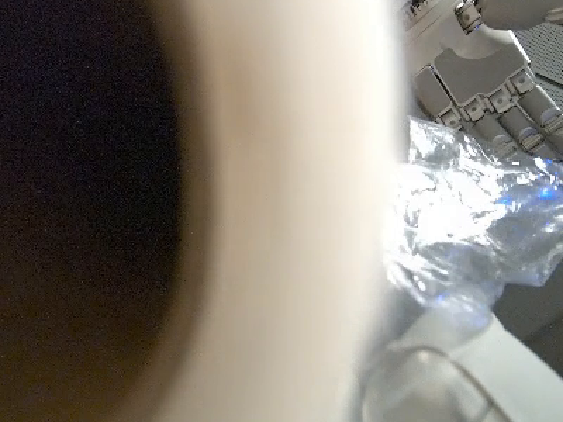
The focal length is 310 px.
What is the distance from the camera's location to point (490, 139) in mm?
308

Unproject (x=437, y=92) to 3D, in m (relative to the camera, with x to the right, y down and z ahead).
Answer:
(0.151, -0.107, 0.312)

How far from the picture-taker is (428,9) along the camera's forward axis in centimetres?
29.1

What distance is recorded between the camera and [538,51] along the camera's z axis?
48.10 inches

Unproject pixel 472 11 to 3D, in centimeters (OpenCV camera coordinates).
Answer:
(16.3, -15.8, 27.7)

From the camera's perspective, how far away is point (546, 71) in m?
1.219

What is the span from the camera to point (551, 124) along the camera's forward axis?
29.2 cm

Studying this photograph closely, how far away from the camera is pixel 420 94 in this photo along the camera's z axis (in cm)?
31.8

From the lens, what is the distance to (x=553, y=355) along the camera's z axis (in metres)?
0.459

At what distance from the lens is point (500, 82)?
0.291 meters

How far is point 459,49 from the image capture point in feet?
0.970
